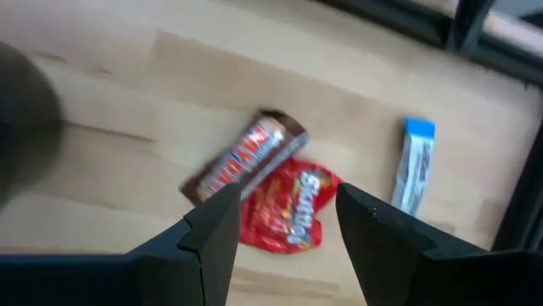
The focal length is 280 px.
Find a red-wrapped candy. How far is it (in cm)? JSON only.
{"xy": [282, 229], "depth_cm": 21.3}
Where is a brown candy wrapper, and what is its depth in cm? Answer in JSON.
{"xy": [274, 136], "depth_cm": 19.1}
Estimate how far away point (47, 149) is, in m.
0.186
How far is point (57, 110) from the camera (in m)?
0.183
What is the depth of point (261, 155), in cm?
18.9
